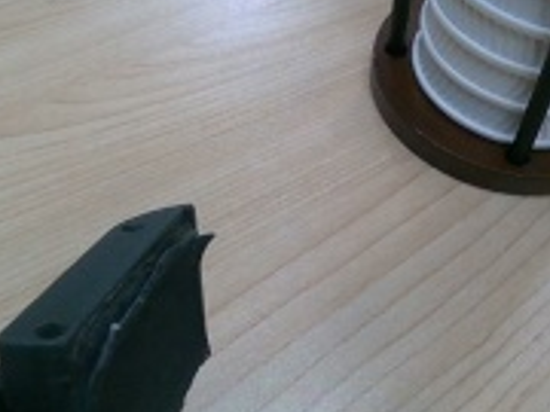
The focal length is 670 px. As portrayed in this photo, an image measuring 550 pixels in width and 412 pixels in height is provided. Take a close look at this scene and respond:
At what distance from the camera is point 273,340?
18.9 centimetres

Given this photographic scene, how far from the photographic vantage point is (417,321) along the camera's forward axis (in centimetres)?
19.2

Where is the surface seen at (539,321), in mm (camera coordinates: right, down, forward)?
(80, 35, 191)

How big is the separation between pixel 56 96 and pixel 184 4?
6.8cm

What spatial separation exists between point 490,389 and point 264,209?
0.09 meters

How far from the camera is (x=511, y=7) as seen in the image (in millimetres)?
182

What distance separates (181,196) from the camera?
219 mm

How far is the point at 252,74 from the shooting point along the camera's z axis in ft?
0.83

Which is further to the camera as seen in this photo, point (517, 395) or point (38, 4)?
point (38, 4)

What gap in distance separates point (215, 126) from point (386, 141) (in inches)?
2.38

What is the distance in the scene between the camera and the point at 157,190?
221 mm

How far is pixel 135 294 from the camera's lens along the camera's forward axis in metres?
0.08

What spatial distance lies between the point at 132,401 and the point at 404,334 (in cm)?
12.5

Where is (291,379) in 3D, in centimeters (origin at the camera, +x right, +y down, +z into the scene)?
(0.5, 4.8, 18.2)

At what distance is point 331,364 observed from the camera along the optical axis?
0.18m

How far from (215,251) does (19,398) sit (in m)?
0.14

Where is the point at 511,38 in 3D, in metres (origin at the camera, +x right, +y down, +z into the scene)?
(0.070, -0.050, 0.188)

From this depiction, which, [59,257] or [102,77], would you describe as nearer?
[59,257]

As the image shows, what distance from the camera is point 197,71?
25.4 centimetres

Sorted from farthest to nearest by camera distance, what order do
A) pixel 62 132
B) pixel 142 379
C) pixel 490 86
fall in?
1. pixel 62 132
2. pixel 490 86
3. pixel 142 379

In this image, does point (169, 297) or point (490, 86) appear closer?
point (169, 297)

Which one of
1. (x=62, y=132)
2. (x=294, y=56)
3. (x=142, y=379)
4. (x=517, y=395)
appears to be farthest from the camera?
(x=294, y=56)

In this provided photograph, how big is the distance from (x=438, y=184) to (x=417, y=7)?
0.08 meters
